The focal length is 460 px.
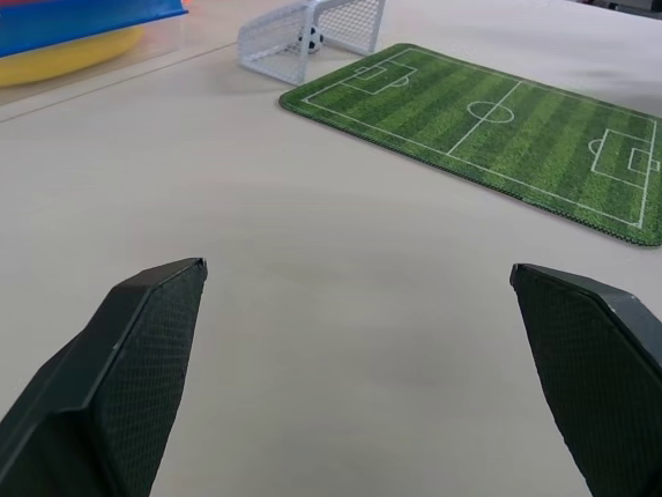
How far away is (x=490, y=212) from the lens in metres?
0.223

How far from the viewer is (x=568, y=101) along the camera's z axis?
0.345 meters

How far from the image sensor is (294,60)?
340 mm

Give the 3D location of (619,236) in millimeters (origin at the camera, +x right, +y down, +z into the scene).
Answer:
(138, -6, 215)

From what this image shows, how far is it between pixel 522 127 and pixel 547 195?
83 mm

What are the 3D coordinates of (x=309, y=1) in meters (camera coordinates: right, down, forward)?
(-0.014, -0.153, 0.280)

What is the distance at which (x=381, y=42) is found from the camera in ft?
1.330

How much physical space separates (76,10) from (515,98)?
0.293 metres

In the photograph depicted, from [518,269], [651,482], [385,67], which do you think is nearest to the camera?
[651,482]

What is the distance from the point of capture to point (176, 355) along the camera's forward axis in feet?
0.266

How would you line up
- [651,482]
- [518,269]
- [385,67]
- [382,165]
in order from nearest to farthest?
[651,482], [518,269], [382,165], [385,67]

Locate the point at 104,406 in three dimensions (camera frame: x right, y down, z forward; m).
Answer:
(-0.029, 0.021, 0.058)

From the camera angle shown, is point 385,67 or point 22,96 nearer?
point 22,96

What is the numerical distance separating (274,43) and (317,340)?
26.9 cm

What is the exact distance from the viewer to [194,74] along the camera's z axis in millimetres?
310

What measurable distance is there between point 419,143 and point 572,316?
199 millimetres

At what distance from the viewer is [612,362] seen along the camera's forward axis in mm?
68

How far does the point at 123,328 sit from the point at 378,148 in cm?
21.4

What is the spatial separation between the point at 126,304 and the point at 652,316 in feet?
0.267

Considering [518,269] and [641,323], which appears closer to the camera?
[641,323]

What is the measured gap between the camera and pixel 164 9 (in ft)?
0.931

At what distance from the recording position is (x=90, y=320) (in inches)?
2.66

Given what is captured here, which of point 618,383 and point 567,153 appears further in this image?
point 567,153
